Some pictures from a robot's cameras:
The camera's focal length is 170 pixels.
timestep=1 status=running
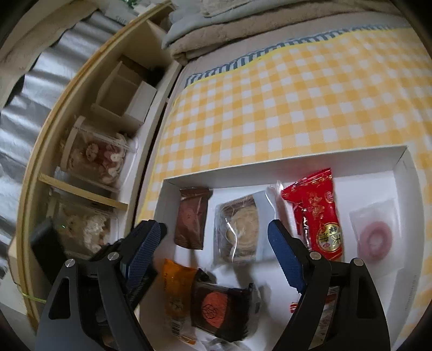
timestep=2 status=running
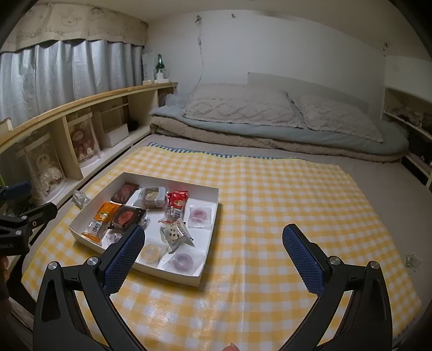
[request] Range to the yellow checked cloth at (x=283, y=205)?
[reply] 17.7 in.
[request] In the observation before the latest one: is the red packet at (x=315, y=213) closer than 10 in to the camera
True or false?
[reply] True.
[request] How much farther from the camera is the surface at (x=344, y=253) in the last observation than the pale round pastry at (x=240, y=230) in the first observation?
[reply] 4.7 in.
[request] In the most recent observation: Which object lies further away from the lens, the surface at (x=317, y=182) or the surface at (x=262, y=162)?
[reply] The surface at (x=262, y=162).
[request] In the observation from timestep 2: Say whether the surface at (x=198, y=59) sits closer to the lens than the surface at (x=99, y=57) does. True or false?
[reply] False.
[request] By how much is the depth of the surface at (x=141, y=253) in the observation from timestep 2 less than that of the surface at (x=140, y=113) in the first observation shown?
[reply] 7.8 in.
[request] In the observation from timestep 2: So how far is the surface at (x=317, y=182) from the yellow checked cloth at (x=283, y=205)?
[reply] 8.6 in.
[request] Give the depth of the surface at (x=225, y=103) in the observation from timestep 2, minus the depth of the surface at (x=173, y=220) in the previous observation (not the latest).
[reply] 26.1 in.
